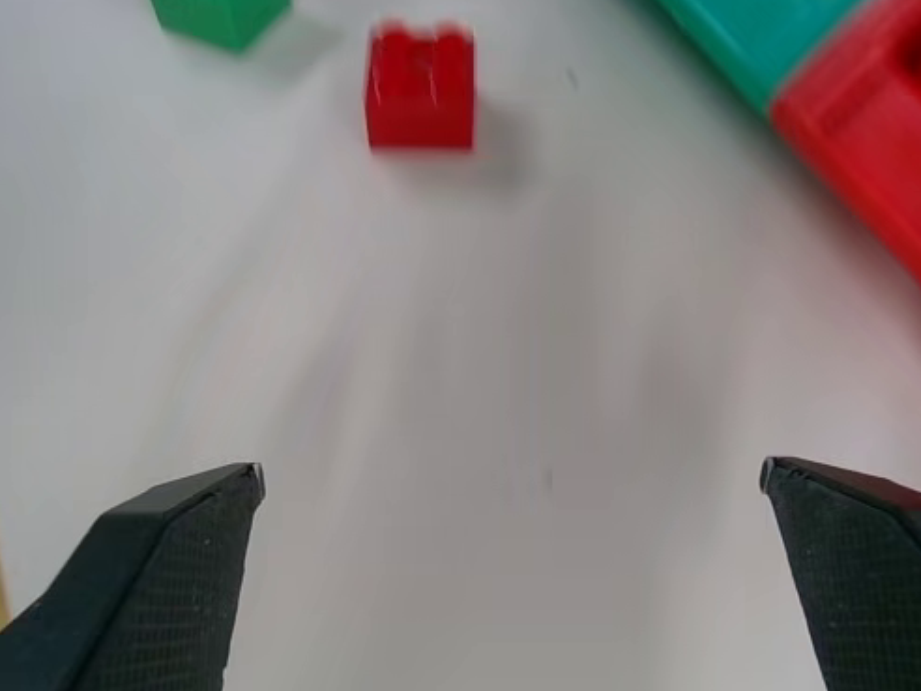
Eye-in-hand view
Hey, the place where the green block at [223, 12] is: how would the red block at [420, 70] have to move to get there, in the camera's left/right, up/down and forward/back?
a. 6 cm to the right, then 2 cm down, then 1 cm forward
b. 6 cm to the left, then 2 cm down, then 1 cm forward
c. 6 cm to the left, then 2 cm up, then 1 cm forward
d. 6 cm to the right, then 2 cm up, then 1 cm forward
Answer:
c
Is the red block at [420, 70] less than 1.3 cm wide from edge to edge?
a. Yes
b. No
Answer:
b
